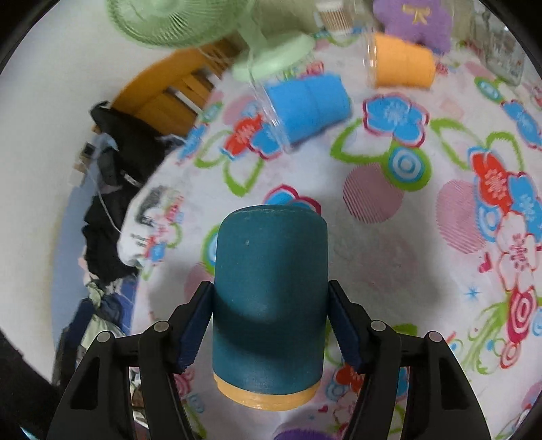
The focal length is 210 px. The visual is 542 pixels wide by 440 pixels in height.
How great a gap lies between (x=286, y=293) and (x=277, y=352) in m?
0.029

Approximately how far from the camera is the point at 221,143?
0.276 m

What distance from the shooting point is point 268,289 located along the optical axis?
91mm

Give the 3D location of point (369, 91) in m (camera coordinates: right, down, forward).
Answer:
(0.119, -0.167, 0.186)

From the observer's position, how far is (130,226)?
46.4 centimetres

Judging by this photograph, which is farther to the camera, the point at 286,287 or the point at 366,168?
the point at 366,168

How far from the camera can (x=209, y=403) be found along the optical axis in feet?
0.576

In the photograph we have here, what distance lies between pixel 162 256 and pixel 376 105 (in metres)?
0.335

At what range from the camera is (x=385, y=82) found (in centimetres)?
16.1

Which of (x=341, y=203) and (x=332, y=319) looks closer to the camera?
(x=332, y=319)

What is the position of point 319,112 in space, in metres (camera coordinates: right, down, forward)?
(0.046, -0.109, 0.165)

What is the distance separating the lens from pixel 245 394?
8.1cm

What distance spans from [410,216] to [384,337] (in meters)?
0.116

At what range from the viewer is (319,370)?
0.303 ft

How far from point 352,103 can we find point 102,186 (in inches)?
42.74

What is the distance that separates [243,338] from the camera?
89 mm

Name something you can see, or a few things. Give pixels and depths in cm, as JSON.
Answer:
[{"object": "teal cup", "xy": [270, 293], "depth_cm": 9.0}, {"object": "flowered worktop", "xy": [389, 263], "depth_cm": 14.1}]

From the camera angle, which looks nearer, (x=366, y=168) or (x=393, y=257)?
(x=393, y=257)
